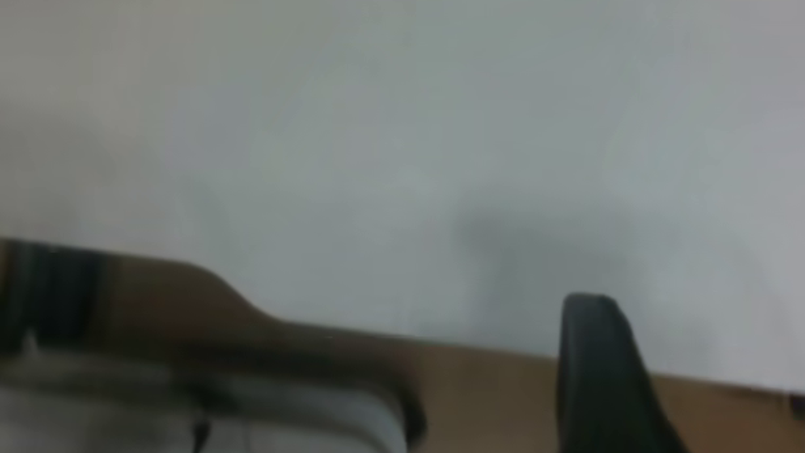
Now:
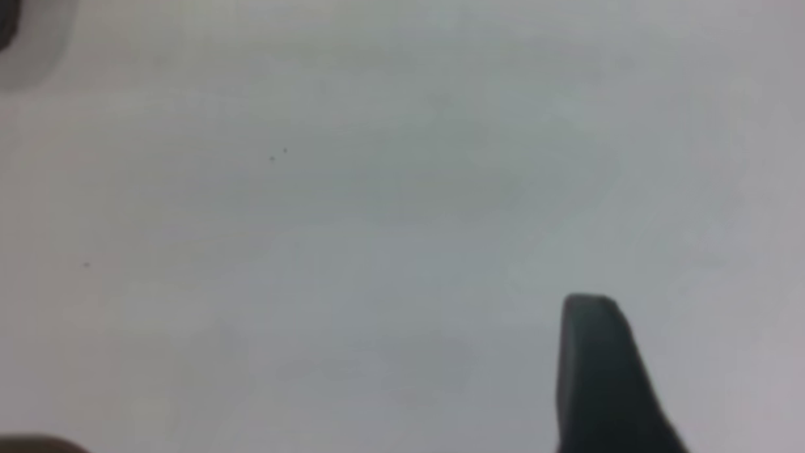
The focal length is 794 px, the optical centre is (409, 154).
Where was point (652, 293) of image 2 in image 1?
[743, 219]
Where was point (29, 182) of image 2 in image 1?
[169, 31]
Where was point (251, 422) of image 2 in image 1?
[361, 280]
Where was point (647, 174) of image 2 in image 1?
[770, 98]
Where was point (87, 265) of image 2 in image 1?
[223, 120]
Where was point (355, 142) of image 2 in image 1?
[480, 27]
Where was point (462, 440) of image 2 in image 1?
[540, 323]
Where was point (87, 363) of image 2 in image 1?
[224, 210]
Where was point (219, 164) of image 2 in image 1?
[346, 35]
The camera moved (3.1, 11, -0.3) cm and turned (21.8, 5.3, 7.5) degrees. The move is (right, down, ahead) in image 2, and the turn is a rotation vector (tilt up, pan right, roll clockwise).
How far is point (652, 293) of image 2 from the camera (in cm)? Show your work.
Same point in image 1: (743, 219)
Lens distortion: small
Without the rotation = (743, 219) rotated by (-21.8, -5.3, -7.5) degrees = (714, 495)
Shift in y = 495 - 293 = 202 px
Pixels from centre = 495 - 154 = 341 px
Depth = (focal length * move down - pixels from centre * move ahead) / shift = (794 * 11 - 341 * (-0.3)) / 202 = (8734 - (-102.3)) / 202 = 8836.3 / 202 = 43.7 cm
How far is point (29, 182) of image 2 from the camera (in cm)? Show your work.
Same point in image 1: (169, 31)
Lens distortion: small
Without the rotation = (169, 31) rotated by (-21.8, -5.3, -7.5) degrees = (85, 378)
Shift in y = 378 - 182 = 196 px
Pixels from centre = 378 - 154 = 224 px
Depth = (focal length * move down - pixels from centre * move ahead) / shift = (794 * 11 - 224 * (-0.3)) / 196 = (8734 - (-67.2)) / 196 = 8801.2 / 196 = 44.9 cm
